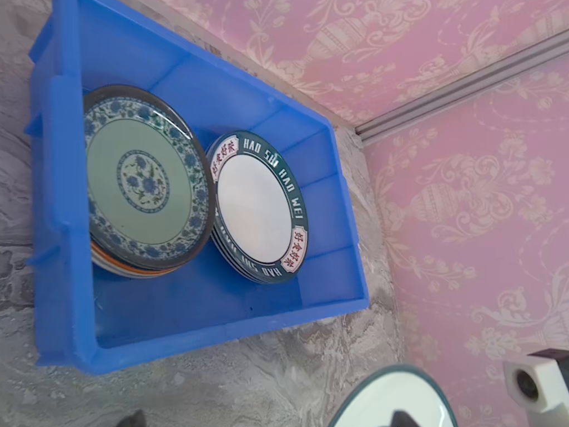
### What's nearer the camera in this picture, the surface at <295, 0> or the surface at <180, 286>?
the surface at <180, 286>

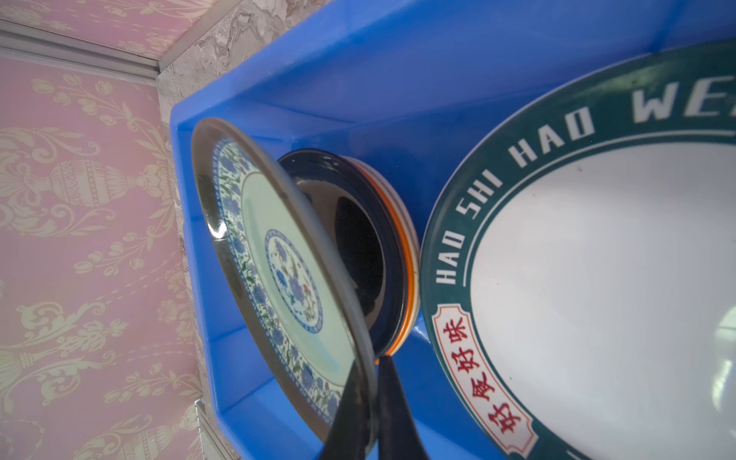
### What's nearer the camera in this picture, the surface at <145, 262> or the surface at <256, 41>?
the surface at <256, 41>

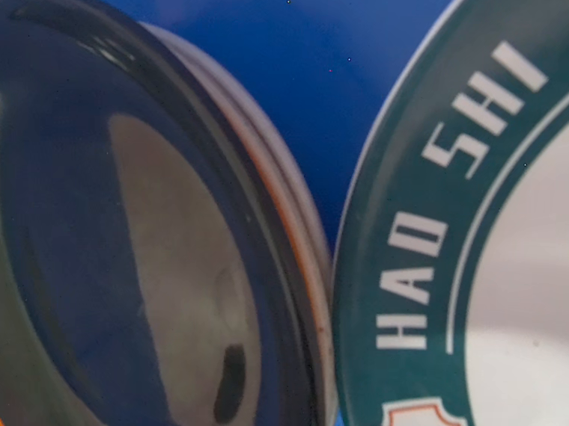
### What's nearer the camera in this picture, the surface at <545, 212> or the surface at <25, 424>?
the surface at <545, 212>

